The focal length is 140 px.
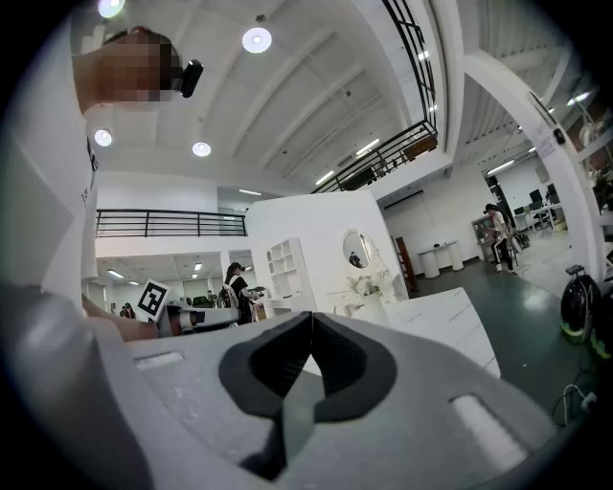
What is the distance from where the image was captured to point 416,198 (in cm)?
363.0

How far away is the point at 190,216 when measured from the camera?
3.65m

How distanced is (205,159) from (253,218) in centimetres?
324.3

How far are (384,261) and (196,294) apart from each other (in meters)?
9.02

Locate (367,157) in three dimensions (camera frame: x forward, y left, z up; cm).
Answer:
(355.2, -161.3, 236.2)

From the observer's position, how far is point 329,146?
18.808 ft

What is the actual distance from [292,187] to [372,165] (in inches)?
167.86

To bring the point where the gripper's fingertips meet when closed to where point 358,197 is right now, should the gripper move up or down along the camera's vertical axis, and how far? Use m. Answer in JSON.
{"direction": "up", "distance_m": 0.760}

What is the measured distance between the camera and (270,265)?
3392 mm

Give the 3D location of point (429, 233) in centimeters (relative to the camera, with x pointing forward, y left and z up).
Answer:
(341.3, -340.1, 25.2)

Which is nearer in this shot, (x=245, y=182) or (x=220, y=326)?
(x=220, y=326)

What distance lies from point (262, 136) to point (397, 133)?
555.4 cm

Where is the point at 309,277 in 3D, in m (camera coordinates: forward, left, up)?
(2.850, -0.008, -0.705)

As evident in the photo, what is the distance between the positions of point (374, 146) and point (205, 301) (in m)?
8.27

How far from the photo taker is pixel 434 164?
244.5 centimetres

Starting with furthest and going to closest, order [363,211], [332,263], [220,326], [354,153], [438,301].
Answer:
[354,153]
[332,263]
[363,211]
[438,301]
[220,326]

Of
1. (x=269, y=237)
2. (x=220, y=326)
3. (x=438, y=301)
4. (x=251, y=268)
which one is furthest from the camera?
(x=251, y=268)

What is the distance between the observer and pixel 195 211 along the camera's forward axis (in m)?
3.76

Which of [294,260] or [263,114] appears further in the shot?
[263,114]

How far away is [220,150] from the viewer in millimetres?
4544

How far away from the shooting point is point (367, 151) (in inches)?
226.06

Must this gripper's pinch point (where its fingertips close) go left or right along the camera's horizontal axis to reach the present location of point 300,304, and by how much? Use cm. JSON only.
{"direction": "left", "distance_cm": 16.7}

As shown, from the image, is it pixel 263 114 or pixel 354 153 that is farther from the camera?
pixel 354 153

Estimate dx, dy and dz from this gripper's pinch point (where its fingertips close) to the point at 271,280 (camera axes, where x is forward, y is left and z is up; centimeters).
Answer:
(328.2, 91.3, -89.5)

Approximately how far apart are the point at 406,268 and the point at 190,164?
24.265 ft

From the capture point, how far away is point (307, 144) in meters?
5.42

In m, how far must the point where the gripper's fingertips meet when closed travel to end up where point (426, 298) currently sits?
1.01
